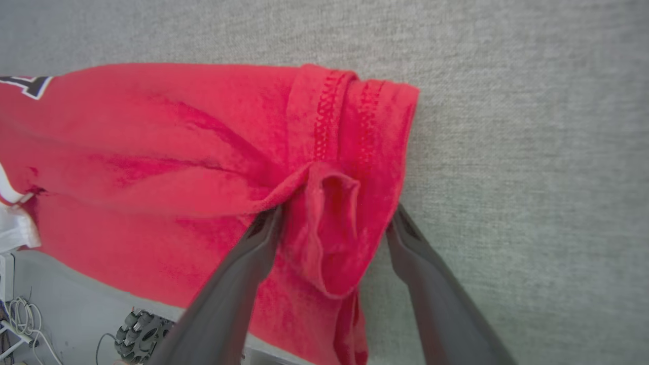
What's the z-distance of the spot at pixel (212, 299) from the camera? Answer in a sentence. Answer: Along the camera's viewing axis, the spot at pixel (212, 299) is 63 millimetres out.
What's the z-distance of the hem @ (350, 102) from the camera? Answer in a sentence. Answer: Along the camera's viewing axis, the hem @ (350, 102) is 84 millimetres out.
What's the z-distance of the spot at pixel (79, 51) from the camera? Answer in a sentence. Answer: Along the camera's viewing axis, the spot at pixel (79, 51) is 157 millimetres out.
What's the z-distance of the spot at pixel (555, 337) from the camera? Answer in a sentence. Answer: Along the camera's viewing axis, the spot at pixel (555, 337) is 81 millimetres out.
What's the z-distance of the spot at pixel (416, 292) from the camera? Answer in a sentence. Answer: Along the camera's viewing axis, the spot at pixel (416, 292) is 73 millimetres out.
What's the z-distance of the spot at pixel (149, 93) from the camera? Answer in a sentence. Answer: Along the camera's viewing axis, the spot at pixel (149, 93) is 120 millimetres out.
